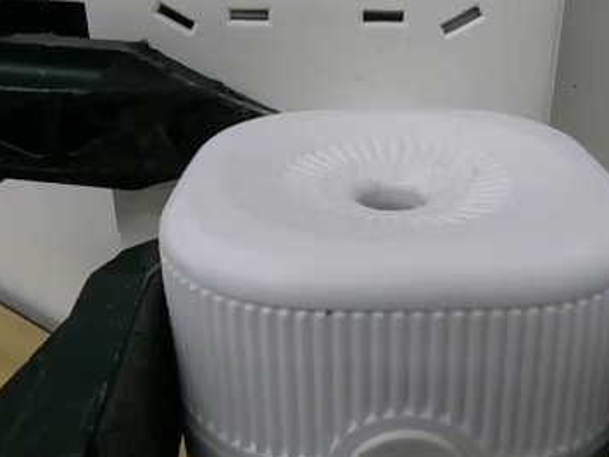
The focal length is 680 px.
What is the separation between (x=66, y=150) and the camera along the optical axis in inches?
4.63

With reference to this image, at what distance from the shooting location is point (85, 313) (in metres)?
0.07

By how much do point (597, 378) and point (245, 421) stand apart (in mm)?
37

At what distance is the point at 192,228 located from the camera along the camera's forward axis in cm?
7.2

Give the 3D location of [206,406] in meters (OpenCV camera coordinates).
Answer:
(-0.011, 0.019, 0.075)

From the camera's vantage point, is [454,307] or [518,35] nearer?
[454,307]

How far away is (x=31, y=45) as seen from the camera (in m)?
0.11

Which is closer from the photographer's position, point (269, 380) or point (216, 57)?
point (269, 380)

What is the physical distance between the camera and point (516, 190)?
0.260 feet

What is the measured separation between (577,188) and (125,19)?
86 mm

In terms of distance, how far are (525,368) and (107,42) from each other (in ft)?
0.28

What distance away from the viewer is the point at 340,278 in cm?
6.4

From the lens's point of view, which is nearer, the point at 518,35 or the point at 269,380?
the point at 269,380

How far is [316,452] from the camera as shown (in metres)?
0.07

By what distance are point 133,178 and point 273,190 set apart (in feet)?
0.15

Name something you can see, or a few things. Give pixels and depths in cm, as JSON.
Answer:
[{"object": "mosquito repellent heater", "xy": [399, 264], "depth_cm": 6.4}]

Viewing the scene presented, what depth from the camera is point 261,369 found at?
6.9 centimetres

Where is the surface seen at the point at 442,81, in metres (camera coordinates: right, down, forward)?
(0.026, -0.028, 0.125)
